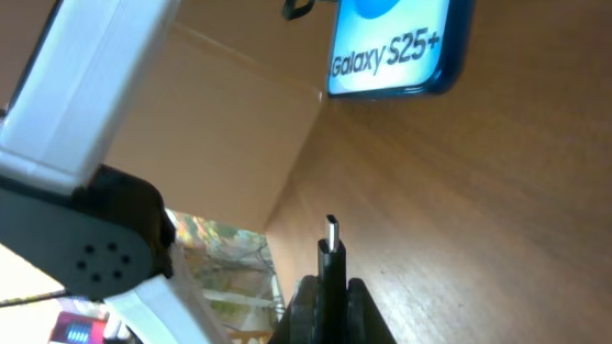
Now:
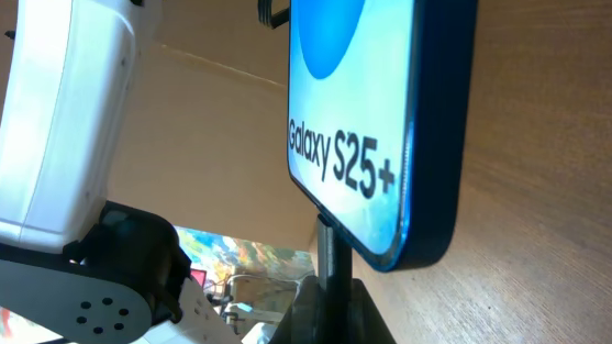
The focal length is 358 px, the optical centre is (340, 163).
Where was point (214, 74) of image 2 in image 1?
[187, 40]
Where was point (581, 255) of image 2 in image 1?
[553, 266]
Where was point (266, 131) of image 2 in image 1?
[235, 108]
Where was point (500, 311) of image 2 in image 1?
[471, 309]
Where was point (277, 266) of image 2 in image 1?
[217, 244]
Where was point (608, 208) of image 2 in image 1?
[582, 227]
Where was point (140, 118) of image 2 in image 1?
hidden
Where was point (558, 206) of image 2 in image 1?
[536, 219]
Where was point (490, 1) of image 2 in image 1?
[485, 17]
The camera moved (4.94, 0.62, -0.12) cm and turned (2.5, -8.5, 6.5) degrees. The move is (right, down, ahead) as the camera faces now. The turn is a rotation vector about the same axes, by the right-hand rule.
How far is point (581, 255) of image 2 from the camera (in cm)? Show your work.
Same point in image 1: (553, 266)
Lens distortion: small
With the camera's turn undone = (553, 266) rotated by (-2.5, 8.5, -6.5) degrees = (649, 265)
Shift in x = 649 - 581 = 68 px
Pixels from centre = 649 - 340 = 309 px
Depth = (focal length * move right - pixels from centre * move ahead) / shift = (358 * 4.94 - 309 * (-0.12)) / 68 = (1768.52 - (-37.08)) / 68 = 1805.6 / 68 = 26.6 cm
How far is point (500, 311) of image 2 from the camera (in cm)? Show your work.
Same point in image 1: (471, 309)
Lens distortion: small
With the camera's turn undone = (471, 309) rotated by (-2.5, 8.5, -6.5) degrees = (557, 319)
Shift in x = 557 - 500 = 57 px
Pixels from centre = 557 - 340 = 217 px
Depth = (focal length * move right - pixels from centre * move ahead) / shift = (358 * 4.94 - 217 * (-0.12)) / 57 = (1768.52 - (-26.04)) / 57 = 1794.56 / 57 = 31.5 cm
